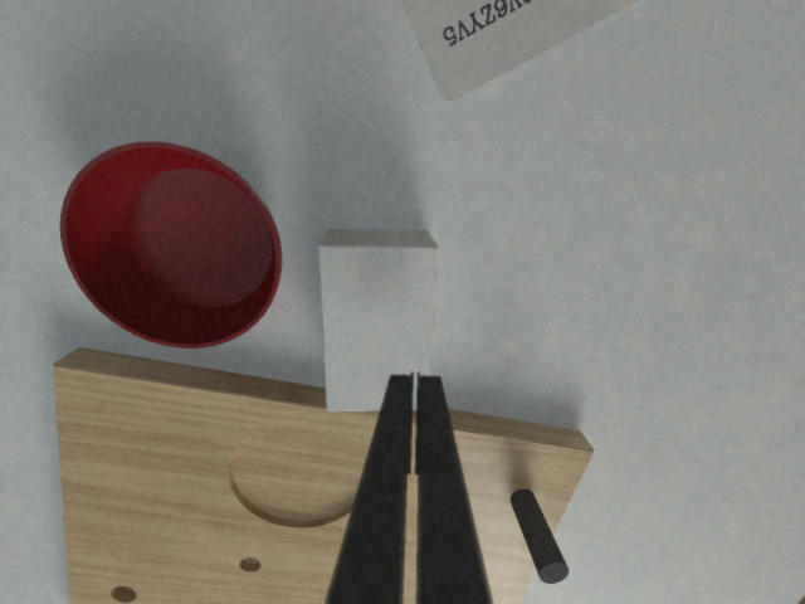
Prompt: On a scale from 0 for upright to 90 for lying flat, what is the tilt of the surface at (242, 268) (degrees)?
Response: 90

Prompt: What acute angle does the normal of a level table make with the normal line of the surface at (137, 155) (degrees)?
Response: 77

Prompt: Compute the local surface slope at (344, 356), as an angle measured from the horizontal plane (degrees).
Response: 0

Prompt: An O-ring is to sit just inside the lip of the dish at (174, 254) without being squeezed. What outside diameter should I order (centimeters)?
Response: 5.2

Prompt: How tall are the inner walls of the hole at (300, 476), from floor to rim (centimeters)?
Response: 0.3

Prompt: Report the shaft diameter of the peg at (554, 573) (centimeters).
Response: 1.0

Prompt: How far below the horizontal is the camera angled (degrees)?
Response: 70

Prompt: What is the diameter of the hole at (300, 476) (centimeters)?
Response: 5.0

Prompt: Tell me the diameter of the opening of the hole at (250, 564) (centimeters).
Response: 0.8

